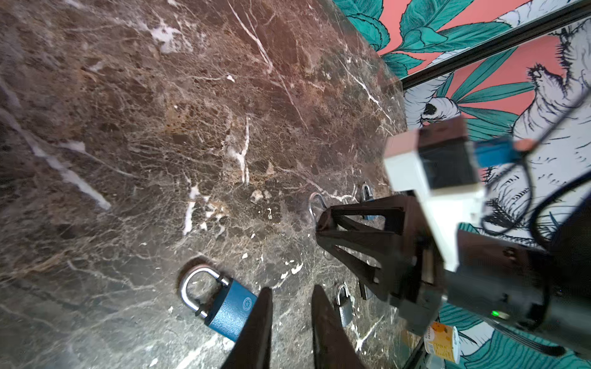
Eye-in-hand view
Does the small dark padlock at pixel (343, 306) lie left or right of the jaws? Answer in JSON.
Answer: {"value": "right"}
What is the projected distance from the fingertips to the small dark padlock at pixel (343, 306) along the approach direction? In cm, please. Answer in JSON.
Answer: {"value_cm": 12.6}
